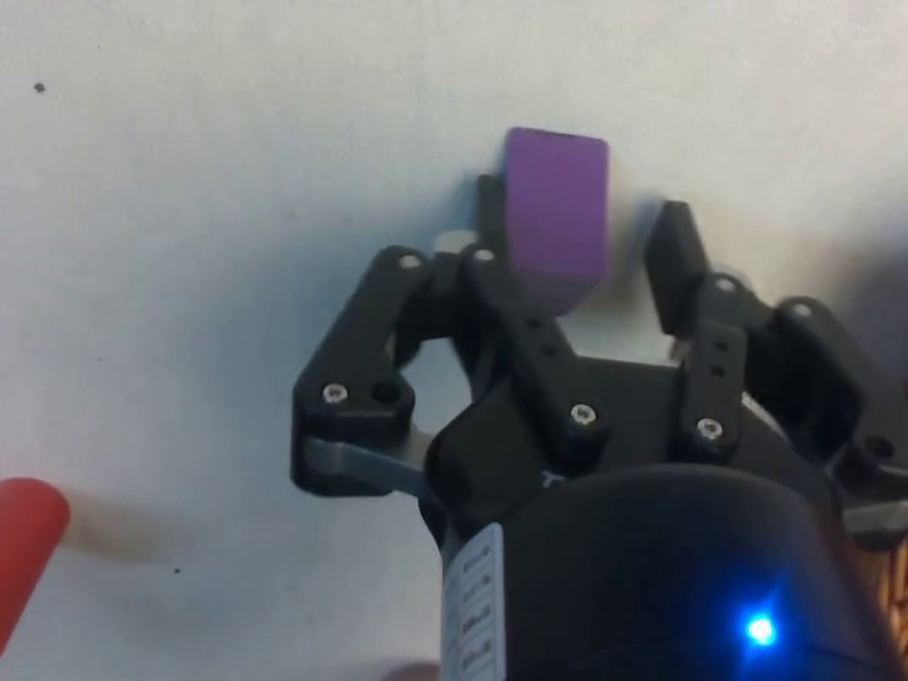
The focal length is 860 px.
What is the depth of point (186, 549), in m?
0.327
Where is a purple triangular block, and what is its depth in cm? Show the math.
Location: (556, 199)
Opposite edges: (505, 220), (606, 220)
Apparent size = 606 - 505 = 101 px
Actual size ~ 2.7 cm
Depth = focal length * actual size / apparent size = 860 * 2.7 / 101 = 23.0 cm
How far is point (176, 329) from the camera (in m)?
0.275
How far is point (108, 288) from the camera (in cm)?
26.6
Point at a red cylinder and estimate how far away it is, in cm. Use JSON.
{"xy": [21, 545], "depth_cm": 28.4}
